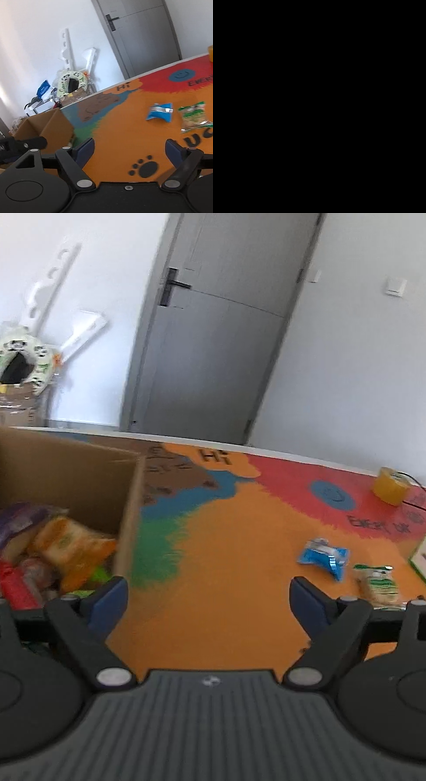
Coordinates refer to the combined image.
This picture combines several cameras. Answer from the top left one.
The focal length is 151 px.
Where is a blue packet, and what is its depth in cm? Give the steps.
Location: (159, 112)
Opposite edges: (149, 110), (172, 113)
Size in pixels = √((172 − 149)² + (113 − 110)²) = 23 px
True size ≈ 5.3 cm
Distance = focal length × true size ÷ size in pixels = 151 × 5.3 ÷ 23 = 34.8 cm
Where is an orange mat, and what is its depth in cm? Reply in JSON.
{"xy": [125, 125], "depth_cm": 37.0}
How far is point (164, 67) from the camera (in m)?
0.578
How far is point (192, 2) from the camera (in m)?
1.000
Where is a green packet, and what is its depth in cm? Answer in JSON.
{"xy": [193, 119], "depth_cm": 26.8}
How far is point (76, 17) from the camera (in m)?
1.577
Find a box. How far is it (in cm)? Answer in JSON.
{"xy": [52, 125], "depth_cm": 31.2}
